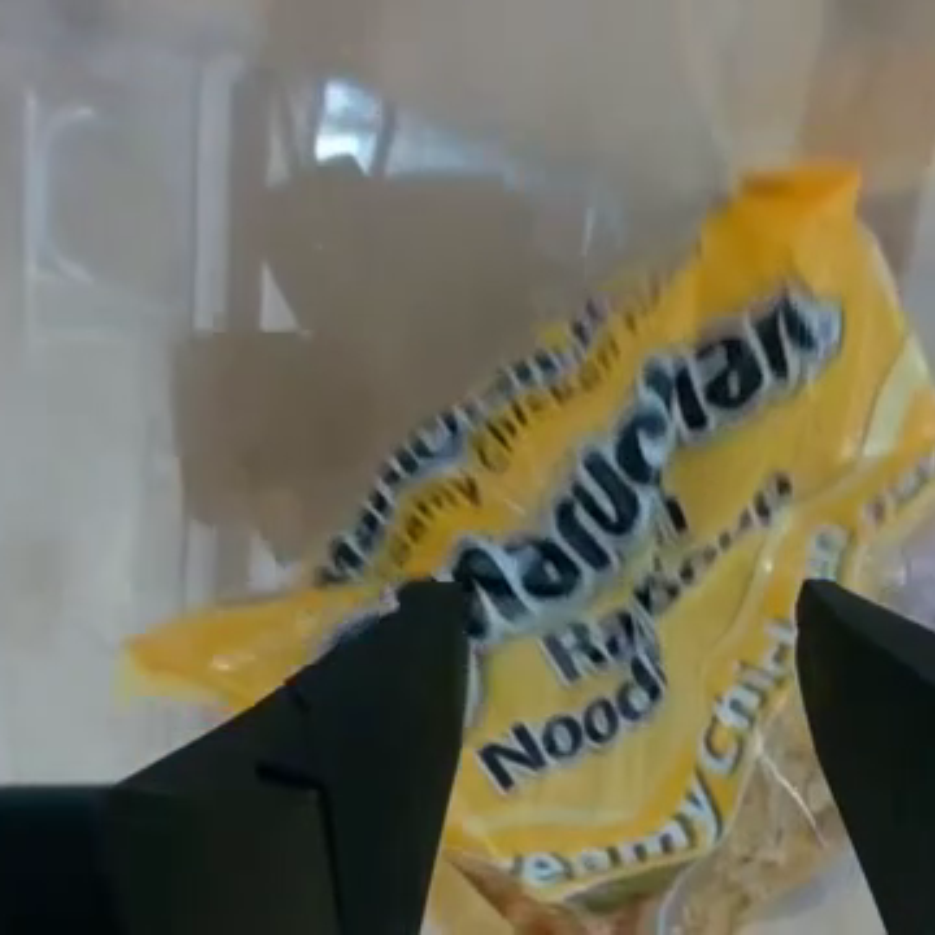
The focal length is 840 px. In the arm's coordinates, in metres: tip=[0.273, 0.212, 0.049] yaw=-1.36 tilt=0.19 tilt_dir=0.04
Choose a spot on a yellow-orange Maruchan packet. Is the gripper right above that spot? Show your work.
Yellow-orange Maruchan packet: pixel (710, 455)
Spot straight below the gripper: (625, 609)
Offset right in the image ~ 0.012 m
Offset up in the image ~ 0.021 m
Image right, in the arm's axes = (cos(yaw), sin(yaw)) = (cos(-1.36), sin(-1.36)) = (0.209, -0.978)
Image up, in the arm's axes = (-sin(yaw), cos(yaw)) = (0.978, 0.209)
Move = offset right * image right + offset up * image up = 0.012 * (0.209, -0.978) + 0.021 * (0.978, 0.209) = (0.023, -0.007) m
Goal = tip + move = (0.273, 0.212) + (0.023, -0.007) = (0.296, 0.205) m
Length of the move = sqrt(0.023**2 + (-0.007)**2) = 0.024 m
Lined up (within 0.02 m)? 0.024 >= 0.02, so no
